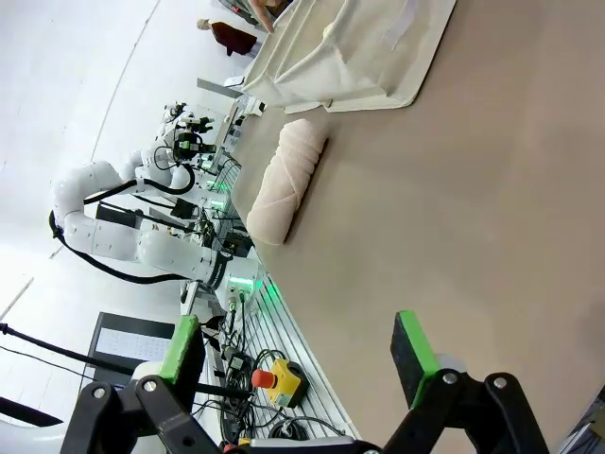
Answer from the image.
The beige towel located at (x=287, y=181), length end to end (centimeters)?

21.6 centimeters.

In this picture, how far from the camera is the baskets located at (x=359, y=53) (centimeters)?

34.0 centimeters.

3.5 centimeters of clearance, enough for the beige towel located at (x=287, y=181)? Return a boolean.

False

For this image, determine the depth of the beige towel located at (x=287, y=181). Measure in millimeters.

555 millimeters.

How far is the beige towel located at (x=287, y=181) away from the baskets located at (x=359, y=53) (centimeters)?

25.8 centimeters.

